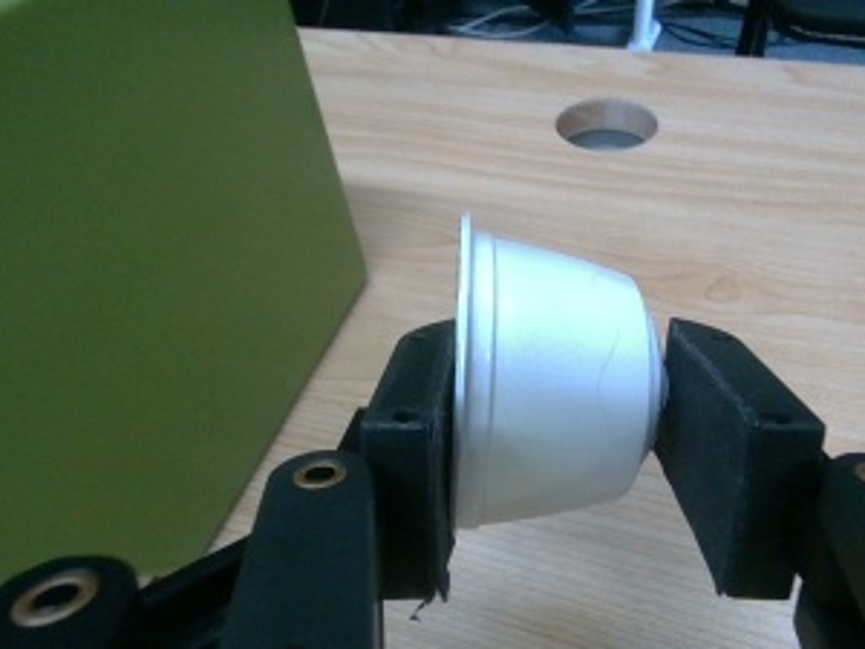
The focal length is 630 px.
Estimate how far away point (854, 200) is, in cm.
25.5
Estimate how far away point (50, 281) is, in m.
0.11
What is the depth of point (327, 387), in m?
0.21
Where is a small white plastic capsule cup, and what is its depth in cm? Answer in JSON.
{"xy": [557, 364], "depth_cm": 8.8}
